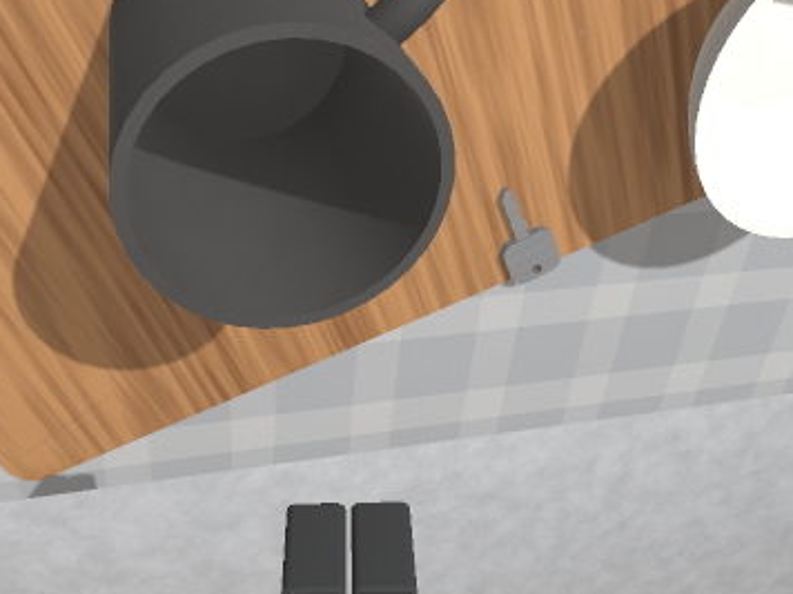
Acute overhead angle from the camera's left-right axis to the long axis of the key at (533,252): 69 deg
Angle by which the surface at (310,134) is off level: 90 deg
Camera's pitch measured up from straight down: 40 deg
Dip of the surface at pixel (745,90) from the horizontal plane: 0 deg
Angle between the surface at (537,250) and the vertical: 90 deg
